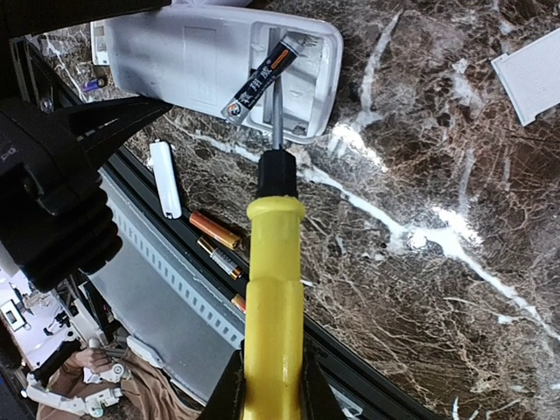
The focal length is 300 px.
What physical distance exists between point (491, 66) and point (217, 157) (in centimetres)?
15.6

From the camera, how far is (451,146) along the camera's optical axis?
104mm

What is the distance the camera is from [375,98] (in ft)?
0.37

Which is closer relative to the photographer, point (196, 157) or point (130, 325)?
point (196, 157)

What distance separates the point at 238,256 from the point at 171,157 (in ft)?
0.29

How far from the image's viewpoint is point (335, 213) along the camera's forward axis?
152 mm

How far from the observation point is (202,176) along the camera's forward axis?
0.659 ft

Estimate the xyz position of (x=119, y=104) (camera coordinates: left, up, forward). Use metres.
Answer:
(0.085, 0.059, 0.145)

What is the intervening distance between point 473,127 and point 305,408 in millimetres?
112

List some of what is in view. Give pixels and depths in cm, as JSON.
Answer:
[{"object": "yellow-handled screwdriver", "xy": [273, 280], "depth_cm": 8.5}]

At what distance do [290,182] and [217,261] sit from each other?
0.14 meters

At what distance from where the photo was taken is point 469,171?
0.338 feet

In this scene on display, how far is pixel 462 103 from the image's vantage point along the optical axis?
0.308ft

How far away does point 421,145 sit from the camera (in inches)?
4.39

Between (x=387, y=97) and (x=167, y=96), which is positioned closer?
(x=387, y=97)

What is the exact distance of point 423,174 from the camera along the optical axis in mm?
116

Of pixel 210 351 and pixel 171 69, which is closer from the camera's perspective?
pixel 171 69

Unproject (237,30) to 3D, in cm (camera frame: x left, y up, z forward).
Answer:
(1.4, 7.2, 10.4)
